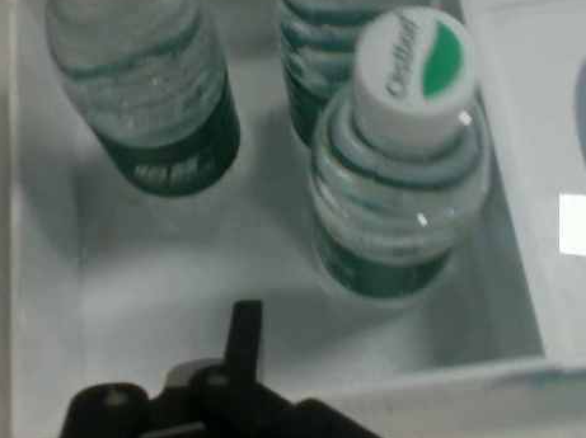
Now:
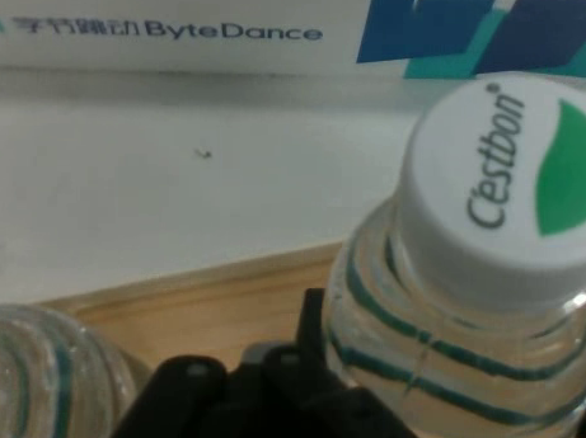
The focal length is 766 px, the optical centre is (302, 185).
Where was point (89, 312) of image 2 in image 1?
out of view
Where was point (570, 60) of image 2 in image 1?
out of view
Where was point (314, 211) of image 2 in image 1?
out of view
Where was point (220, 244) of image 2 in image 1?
out of view
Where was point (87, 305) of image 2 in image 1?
out of view
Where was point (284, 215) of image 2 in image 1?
out of view
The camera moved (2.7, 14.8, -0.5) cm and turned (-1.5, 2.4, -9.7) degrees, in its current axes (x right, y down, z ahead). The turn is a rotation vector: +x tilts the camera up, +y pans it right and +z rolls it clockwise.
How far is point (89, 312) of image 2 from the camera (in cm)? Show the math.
In image 1: out of view, so can't triangulate
Estimated depth ≈ 32.1 cm
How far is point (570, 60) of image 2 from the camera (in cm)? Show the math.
In image 1: out of view, so can't triangulate
Estimated depth ≈ 34.5 cm
